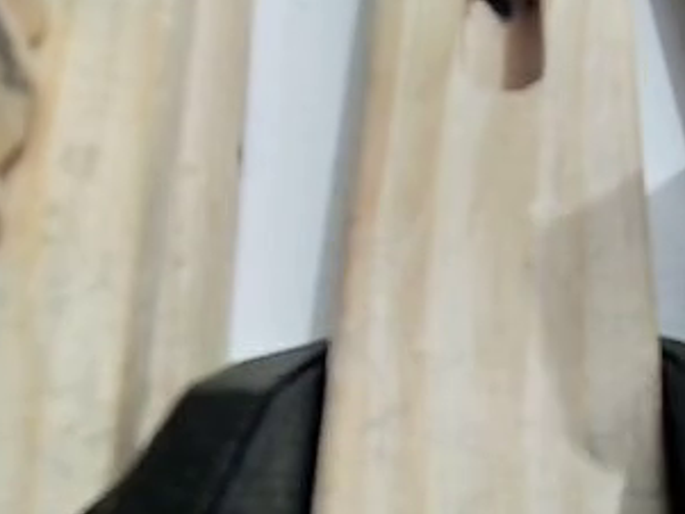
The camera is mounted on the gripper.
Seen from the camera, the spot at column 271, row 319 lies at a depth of 11 centimeters.
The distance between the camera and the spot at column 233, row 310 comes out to 11 centimeters.
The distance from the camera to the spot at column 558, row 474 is 7 centimeters.
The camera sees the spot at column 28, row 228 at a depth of 10 centimeters.
